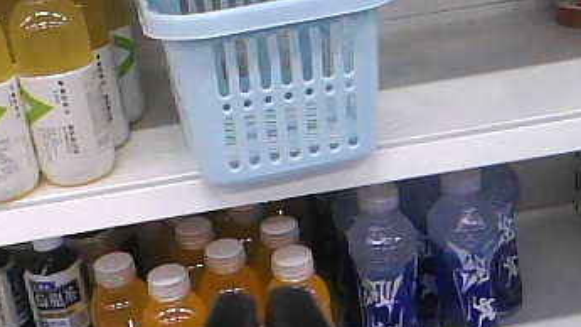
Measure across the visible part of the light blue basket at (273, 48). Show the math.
Real span ≈ 16.1 cm
Endpoints: (168, 66), (376, 31)
Apparent span = √((376 − 168)² + (66 − 31)²) = 211 px
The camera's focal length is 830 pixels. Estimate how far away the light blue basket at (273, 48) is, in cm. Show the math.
Depth = focal length × real span / apparent span = 830 × 16.1 / 211 = 63.3 cm
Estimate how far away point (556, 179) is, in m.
1.147
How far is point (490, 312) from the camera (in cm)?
87.2
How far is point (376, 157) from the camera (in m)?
0.710
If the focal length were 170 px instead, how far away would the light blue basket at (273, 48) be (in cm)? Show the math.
Depth = focal length × real span / apparent span = 170 × 16.1 / 211 = 13.0 cm
